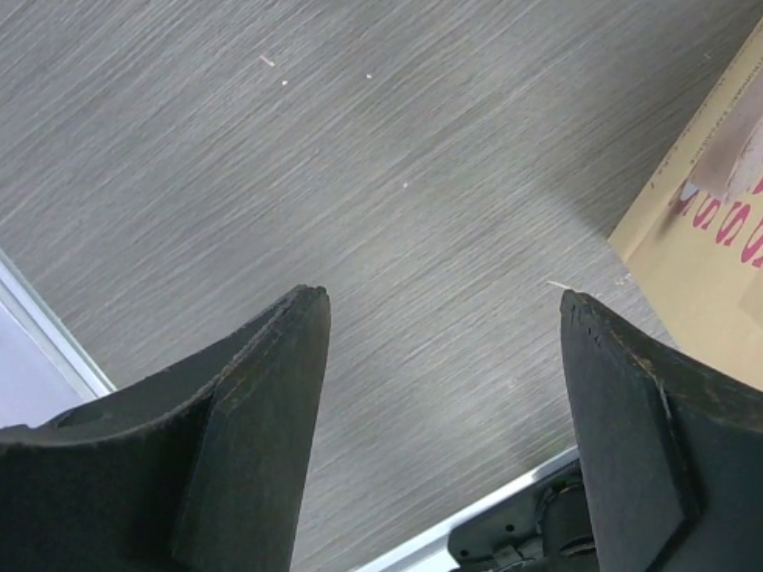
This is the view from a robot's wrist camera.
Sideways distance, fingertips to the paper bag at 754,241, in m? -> From here, 0.098m to the right.
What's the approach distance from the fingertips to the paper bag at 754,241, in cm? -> Around 3.6cm to go.
